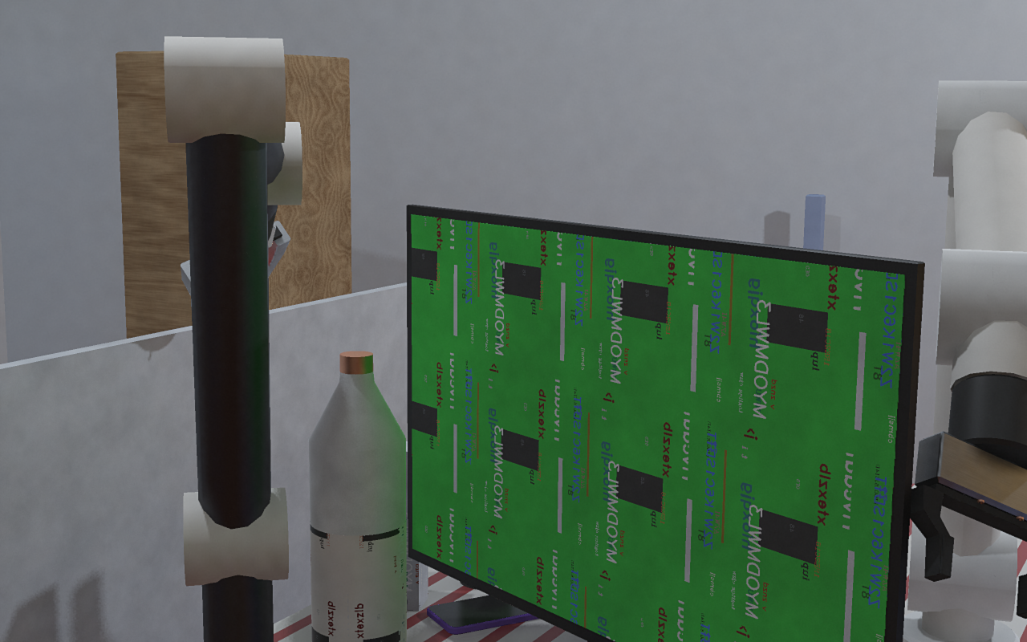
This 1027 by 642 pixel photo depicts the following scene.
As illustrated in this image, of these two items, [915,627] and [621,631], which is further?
[915,627]

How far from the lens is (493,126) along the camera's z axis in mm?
3684

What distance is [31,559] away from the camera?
1.42 m

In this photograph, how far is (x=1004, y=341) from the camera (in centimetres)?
94.4

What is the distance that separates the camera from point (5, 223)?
13.180 ft

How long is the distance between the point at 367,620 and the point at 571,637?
0.25 m

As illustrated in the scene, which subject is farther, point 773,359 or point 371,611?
point 371,611

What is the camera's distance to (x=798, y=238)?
3571 mm

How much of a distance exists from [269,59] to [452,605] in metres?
0.66

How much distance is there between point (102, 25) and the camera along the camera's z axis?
12.658 ft

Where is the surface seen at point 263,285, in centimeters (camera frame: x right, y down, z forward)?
(-20.2, -2.9, 107.8)

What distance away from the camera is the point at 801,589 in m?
0.96

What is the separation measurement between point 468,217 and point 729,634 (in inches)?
17.51

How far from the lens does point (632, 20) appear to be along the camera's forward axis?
140.38 inches

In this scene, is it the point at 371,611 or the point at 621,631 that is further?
the point at 371,611

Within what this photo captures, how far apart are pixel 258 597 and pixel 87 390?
0.42m

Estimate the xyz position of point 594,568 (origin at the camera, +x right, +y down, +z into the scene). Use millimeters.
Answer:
(69, 211, 1138)
